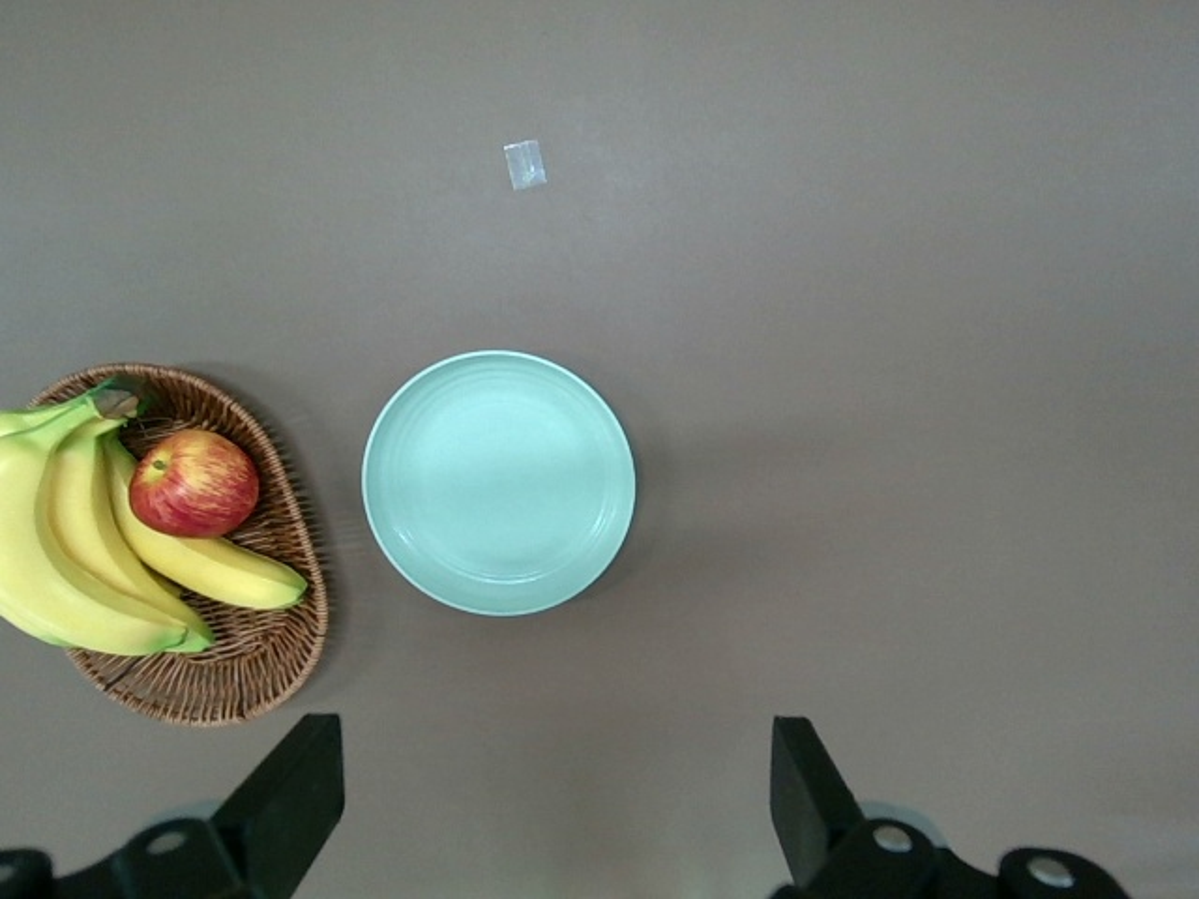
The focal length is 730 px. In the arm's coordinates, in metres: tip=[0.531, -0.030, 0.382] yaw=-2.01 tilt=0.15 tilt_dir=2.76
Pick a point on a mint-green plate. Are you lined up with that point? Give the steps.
Mint-green plate: at (497, 482)
Spot straight below the gripper: (586, 422)
Error right in the picture ≈ -0.067 m
Error up in the picture ≈ -0.045 m
Picture right, in the arm's axes = (cos(yaw), sin(yaw)) = (cos(-2.01), sin(-2.01)) = (-0.425, -0.905)
Picture up, in the arm's axes = (-sin(yaw), cos(yaw)) = (0.905, -0.425)
Move = error right · picture right + error up · picture up = -0.067 · (-0.425, -0.905) + (-0.045) · (0.905, -0.425) = (-0.012, 0.080) m
Target = tip + move = (0.531, -0.030) + (-0.012, 0.080) = (0.519, 0.050) m
Distance to move = √((-0.012)² + 0.080²) = 0.081 m
Lined up (within 0.02 m)? 0.081 ≥ 0.02, so no
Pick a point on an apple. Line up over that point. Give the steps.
Apple: at (193, 482)
Spot straight below the gripper: (586, 422)
Error right in the picture ≈ -0.254 m
Error up in the picture ≈ -0.022 m
Picture right, in the arm's axes = (cos(yaw), sin(yaw)) = (cos(-2.01), sin(-2.01)) = (-0.425, -0.905)
Picture up, in the arm's axes = (-sin(yaw), cos(yaw)) = (0.905, -0.425)
Move = error right · picture right + error up · picture up = -0.254 · (-0.425, -0.905) + (-0.022) · (0.905, -0.425) = (0.088, 0.239) m
Target = tip + move = (0.531, -0.030) + (0.088, 0.239) = (0.619, 0.209) m
Distance to move = √(0.088² + 0.239²) = 0.255 m
Lined up before moving (within 0.02 m)? 0.255 ≥ 0.02, so no
